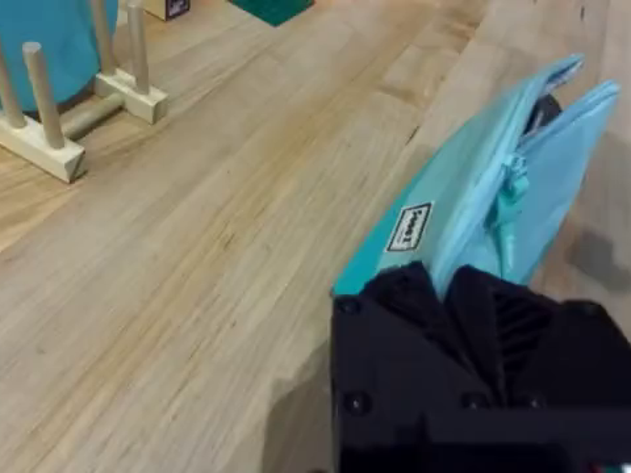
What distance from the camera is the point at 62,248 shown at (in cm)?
23.7

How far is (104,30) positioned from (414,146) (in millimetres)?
214

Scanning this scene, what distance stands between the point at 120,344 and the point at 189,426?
0.05m

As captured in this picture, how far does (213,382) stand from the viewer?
0.701 ft

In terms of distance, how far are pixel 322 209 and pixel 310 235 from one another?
0.075 ft

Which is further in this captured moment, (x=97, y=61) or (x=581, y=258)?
(x=581, y=258)

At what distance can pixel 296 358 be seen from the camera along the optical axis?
0.753ft

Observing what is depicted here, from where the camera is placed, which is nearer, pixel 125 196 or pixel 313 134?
pixel 125 196

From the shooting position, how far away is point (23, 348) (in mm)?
204

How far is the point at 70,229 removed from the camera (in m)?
0.24

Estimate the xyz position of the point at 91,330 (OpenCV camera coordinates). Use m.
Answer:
(-0.100, 0.042, 0.216)

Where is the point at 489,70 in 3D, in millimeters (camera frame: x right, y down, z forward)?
(164, -156, 449)

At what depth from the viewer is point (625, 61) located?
540mm

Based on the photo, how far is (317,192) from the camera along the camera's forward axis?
300 mm

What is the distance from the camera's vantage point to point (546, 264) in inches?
12.11

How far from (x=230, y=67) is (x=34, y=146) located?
15.6 centimetres

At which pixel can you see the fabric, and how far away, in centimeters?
(466,197), 20.1 centimeters

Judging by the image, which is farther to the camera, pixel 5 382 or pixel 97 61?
pixel 97 61
